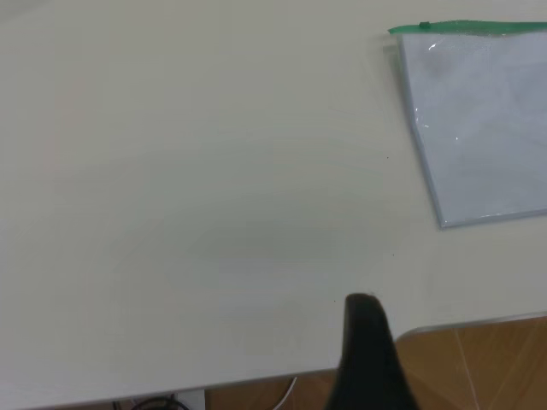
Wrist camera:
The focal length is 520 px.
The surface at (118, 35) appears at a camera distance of 0.61 m.
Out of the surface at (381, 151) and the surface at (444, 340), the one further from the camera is the surface at (444, 340).
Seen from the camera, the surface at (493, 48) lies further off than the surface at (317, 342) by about 0.12 m.
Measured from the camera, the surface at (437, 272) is 0.49 m away.
